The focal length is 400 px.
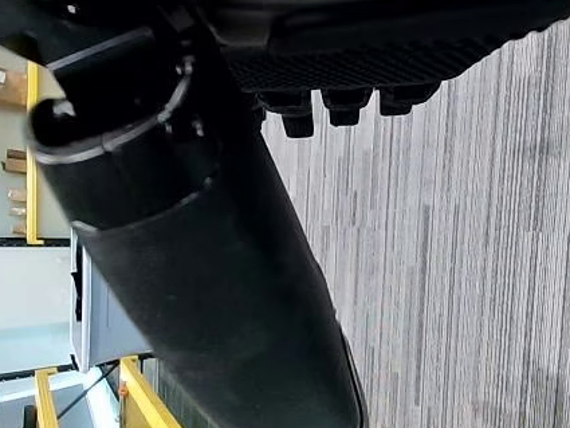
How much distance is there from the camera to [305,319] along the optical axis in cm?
7.0

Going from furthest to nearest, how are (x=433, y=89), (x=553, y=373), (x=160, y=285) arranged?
(x=553, y=373) → (x=433, y=89) → (x=160, y=285)

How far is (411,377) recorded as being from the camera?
2.650 feet

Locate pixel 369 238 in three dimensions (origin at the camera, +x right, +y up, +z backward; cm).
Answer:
(20.1, -5.7, -94.8)

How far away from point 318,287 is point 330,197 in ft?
3.39

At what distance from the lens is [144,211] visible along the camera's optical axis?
0.183 ft

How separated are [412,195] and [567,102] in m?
0.32

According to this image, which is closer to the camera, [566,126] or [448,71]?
[448,71]

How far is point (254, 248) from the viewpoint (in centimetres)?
6.2

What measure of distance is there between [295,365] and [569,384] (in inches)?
26.66

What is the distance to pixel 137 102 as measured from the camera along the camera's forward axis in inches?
2.12

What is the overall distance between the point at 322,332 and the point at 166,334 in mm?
27

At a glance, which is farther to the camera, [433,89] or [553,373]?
[553,373]

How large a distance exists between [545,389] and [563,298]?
5.71 inches

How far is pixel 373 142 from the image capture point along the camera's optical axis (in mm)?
960

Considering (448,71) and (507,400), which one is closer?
(448,71)

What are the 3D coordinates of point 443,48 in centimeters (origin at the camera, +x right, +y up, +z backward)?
(2.4, 2.5, -6.1)

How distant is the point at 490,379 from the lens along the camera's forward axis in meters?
0.66

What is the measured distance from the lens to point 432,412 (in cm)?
75.7

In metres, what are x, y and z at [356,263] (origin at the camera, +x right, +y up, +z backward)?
(0.175, -0.122, -0.981)

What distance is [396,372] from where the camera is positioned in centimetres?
84.5

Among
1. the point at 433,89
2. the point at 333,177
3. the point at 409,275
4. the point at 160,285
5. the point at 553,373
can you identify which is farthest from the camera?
the point at 333,177
